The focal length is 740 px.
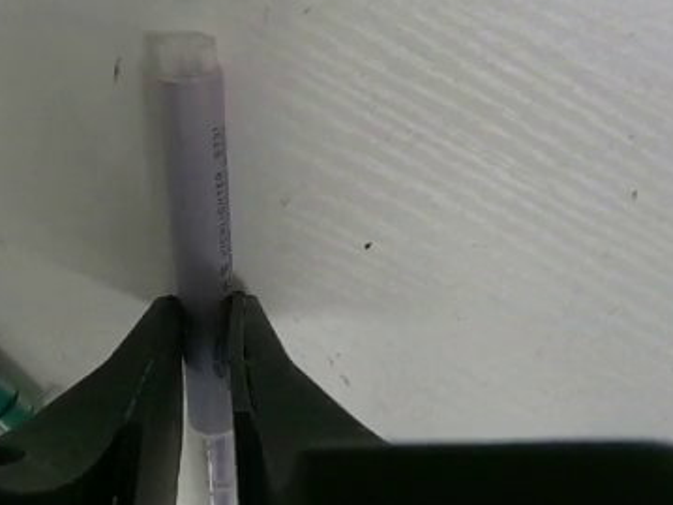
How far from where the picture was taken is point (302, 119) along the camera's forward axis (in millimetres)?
132

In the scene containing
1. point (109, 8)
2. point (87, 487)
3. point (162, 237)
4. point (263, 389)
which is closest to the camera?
point (87, 487)

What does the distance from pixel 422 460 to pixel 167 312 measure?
101 mm

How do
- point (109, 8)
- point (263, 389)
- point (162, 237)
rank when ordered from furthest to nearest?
point (162, 237) → point (109, 8) → point (263, 389)

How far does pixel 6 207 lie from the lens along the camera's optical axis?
13.7cm

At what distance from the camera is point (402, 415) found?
0.166 m

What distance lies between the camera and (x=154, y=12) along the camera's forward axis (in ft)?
0.397

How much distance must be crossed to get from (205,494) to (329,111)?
97mm

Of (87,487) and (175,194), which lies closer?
(87,487)

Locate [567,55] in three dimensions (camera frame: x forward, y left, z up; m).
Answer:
(0.129, -0.038, 0.033)

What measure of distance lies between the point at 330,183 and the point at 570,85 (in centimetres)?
4.4

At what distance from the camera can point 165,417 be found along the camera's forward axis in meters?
0.104

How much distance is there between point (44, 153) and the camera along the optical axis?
132 mm

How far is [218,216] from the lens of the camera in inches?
5.41

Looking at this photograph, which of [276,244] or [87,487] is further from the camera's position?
[276,244]

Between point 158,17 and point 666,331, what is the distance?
116 millimetres

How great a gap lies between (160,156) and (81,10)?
2.9 centimetres

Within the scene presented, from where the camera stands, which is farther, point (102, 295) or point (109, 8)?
point (102, 295)

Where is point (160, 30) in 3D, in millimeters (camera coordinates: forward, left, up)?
(123, 30, 38)

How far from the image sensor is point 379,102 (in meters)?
0.131

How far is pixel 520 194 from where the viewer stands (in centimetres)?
14.1

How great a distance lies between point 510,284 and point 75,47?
93mm

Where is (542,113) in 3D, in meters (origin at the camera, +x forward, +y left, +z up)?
(0.134, -0.035, 0.024)
